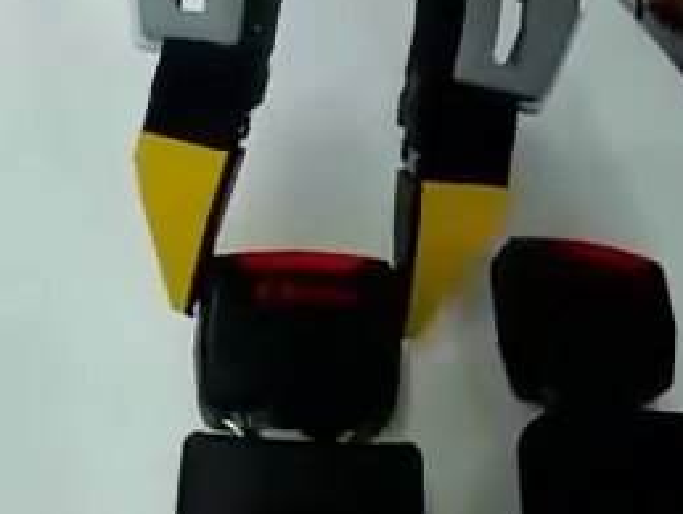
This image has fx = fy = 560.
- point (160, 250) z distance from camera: 0.134 m
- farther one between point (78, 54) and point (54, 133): Point (78, 54)
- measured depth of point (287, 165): 0.200 m
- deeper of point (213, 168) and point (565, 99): Point (565, 99)
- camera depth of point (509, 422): 0.147 m
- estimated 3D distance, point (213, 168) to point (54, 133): 0.126 m
